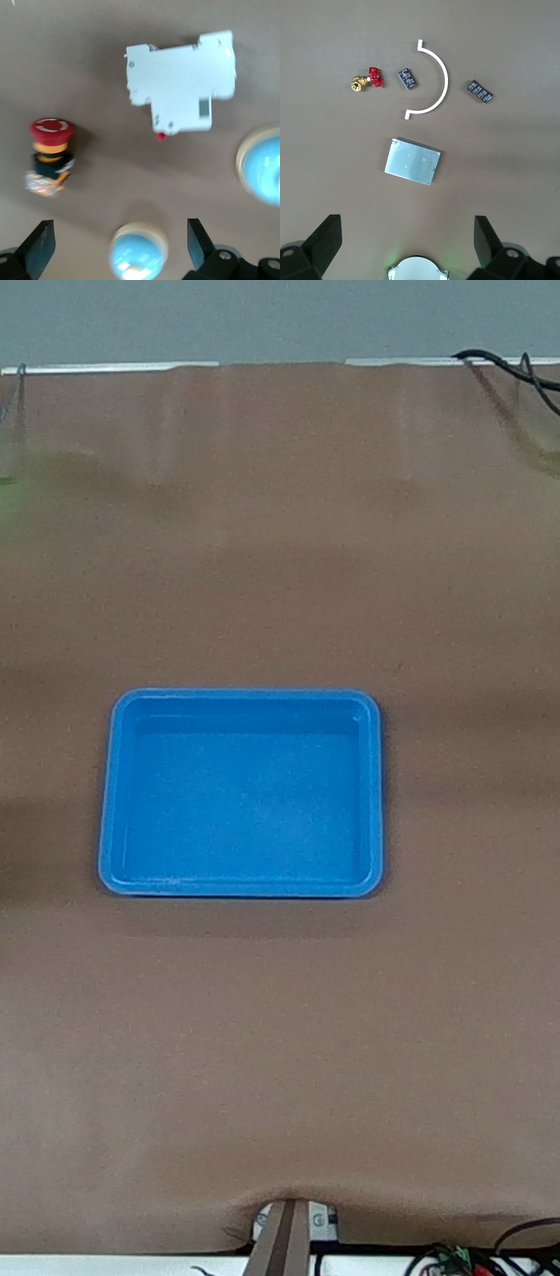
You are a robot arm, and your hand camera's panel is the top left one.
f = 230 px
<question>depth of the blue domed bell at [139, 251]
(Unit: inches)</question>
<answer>The blue domed bell at [139, 251] sits about 9.3 inches away.</answer>
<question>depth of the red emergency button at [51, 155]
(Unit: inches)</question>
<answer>The red emergency button at [51, 155] sits about 8.5 inches away.</answer>
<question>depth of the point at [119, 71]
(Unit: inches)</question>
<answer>The point at [119, 71] sits about 8.0 inches away.</answer>
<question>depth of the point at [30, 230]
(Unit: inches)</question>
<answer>The point at [30, 230] sits about 11.8 inches away.</answer>
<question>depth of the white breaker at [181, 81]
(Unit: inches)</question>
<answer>The white breaker at [181, 81] sits about 6.5 inches away.</answer>
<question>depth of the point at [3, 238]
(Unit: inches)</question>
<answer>The point at [3, 238] sits about 12.5 inches away.</answer>
